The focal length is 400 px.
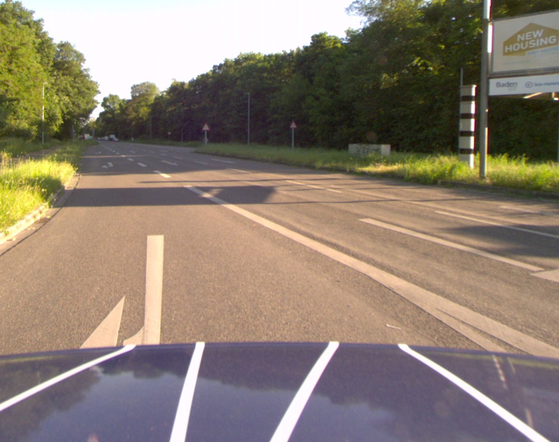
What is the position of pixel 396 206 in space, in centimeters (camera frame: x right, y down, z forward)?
(260, -40, 999)

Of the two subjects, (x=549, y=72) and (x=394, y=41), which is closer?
(x=549, y=72)

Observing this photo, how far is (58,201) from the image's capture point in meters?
9.92

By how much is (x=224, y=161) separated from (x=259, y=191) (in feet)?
47.0

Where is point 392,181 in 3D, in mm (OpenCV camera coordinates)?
(3683, -1429, 14449)

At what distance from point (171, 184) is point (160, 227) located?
258 inches

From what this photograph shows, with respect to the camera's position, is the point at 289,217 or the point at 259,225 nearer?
the point at 259,225

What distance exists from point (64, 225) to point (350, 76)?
1456 inches

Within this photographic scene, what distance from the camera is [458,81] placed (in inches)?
1314

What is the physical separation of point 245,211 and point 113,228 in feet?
9.81

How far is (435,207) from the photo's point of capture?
9.99 metres

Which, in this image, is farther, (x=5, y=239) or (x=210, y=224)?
(x=210, y=224)

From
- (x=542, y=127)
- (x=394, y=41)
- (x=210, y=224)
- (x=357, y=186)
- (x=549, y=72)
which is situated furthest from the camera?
(x=394, y=41)

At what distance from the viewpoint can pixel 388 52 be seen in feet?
118

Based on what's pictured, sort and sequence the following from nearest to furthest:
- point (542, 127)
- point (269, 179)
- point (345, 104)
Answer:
point (269, 179) → point (542, 127) → point (345, 104)

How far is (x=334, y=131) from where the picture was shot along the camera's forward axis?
4495cm

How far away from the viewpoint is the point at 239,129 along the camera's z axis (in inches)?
2533

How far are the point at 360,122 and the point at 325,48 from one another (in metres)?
21.0

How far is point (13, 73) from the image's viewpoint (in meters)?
38.7

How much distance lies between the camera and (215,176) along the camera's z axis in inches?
634

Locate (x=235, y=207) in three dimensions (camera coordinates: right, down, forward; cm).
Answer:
(-110, -32, 957)

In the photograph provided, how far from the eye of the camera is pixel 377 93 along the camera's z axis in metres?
36.2

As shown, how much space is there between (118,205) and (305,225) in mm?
4768
